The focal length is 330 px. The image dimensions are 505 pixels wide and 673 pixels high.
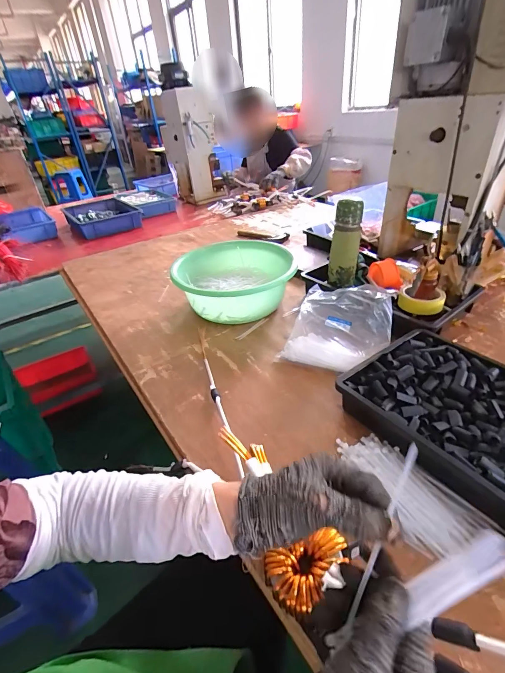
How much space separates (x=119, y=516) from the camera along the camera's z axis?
30.8 cm

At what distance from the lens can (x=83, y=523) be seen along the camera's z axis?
314 mm

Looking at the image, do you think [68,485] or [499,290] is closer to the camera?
[68,485]

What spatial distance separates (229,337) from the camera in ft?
2.563

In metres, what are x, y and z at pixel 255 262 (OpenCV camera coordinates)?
(0.008, -0.211, 0.948)

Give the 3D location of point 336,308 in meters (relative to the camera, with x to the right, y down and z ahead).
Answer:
(0.187, -0.061, 0.738)

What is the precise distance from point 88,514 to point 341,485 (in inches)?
9.30

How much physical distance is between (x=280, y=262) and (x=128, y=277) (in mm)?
498

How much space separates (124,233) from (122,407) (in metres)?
0.815

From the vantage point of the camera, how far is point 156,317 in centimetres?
88.5

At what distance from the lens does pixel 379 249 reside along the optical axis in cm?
99.1

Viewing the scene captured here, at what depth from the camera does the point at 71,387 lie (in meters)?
1.624

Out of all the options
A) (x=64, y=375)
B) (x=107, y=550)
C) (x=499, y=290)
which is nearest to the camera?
(x=107, y=550)

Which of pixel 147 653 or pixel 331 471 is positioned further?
pixel 147 653

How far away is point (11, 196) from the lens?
1.744 meters

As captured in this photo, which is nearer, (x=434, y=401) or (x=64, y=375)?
(x=434, y=401)

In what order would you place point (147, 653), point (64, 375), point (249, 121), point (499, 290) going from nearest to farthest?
point (147, 653), point (499, 290), point (64, 375), point (249, 121)

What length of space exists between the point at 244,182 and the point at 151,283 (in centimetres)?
118.1

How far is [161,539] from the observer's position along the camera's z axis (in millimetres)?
299

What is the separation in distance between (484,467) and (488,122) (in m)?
0.681

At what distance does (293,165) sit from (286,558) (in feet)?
5.755

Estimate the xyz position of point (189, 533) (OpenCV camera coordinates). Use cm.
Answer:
(-5.3, 16.7, 28.3)

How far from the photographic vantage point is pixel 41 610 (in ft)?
2.817
